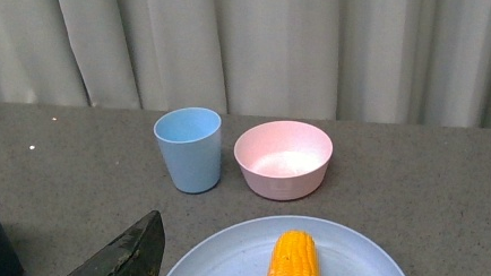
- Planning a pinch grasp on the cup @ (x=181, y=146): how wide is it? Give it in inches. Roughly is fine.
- approx. 3 inches
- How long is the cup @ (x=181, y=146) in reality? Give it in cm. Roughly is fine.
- approx. 11 centimetres
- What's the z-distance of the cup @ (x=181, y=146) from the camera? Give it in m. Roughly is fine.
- approx. 0.50 metres
